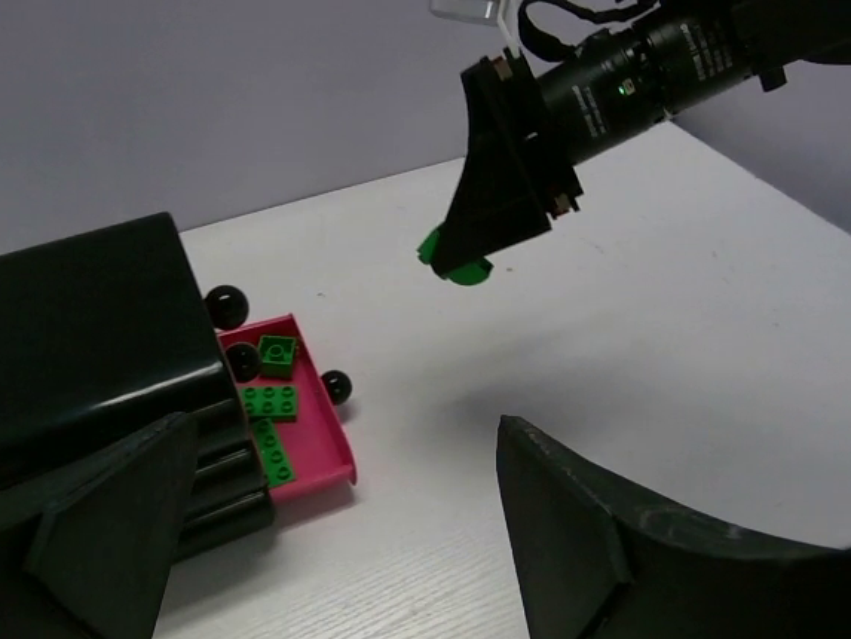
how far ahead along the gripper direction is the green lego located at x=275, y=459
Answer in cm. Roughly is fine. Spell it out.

fifteen centimetres

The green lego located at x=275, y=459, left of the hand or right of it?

left

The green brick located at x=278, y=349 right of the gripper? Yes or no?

no

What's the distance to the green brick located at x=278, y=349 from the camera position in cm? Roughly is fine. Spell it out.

fifty-two centimetres

